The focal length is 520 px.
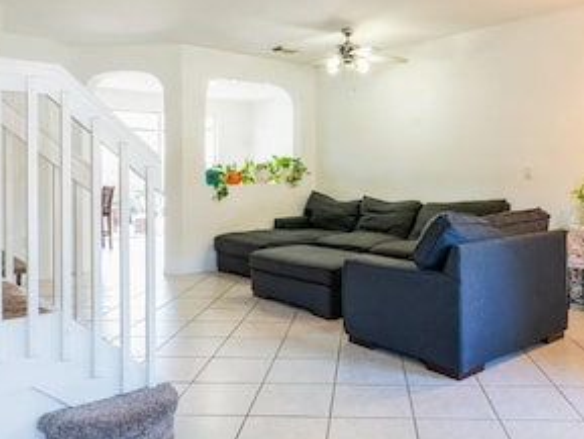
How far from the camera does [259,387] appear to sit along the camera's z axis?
9.85ft

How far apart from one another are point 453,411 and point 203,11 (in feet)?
12.3

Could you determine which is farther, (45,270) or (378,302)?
(45,270)

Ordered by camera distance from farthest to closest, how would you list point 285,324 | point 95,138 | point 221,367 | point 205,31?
point 205,31
point 285,324
point 221,367
point 95,138

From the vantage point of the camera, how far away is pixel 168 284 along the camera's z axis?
5583 mm

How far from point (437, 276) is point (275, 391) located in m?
1.10

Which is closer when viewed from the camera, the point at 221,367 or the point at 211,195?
the point at 221,367

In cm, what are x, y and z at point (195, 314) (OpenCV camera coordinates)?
(-76, 75, 445)

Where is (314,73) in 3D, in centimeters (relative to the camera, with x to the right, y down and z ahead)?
(32, -200, 691)

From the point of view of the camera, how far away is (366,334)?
3.49m

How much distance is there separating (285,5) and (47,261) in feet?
11.0

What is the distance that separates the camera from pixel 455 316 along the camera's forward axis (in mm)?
2921

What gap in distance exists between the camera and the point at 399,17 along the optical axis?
4.58 meters

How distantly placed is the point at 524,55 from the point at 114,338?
4251 mm

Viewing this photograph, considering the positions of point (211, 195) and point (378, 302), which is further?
point (211, 195)

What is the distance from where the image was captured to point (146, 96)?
969 cm

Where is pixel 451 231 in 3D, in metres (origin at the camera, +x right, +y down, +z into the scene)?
(0.93, 0.06, 2.94)

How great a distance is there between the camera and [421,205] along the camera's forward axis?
5464mm

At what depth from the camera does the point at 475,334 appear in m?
2.99

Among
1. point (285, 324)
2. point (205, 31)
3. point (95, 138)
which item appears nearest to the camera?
point (95, 138)

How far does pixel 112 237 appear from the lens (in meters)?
8.52

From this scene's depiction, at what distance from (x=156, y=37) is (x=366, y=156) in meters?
2.78

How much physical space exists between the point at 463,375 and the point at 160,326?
228 cm
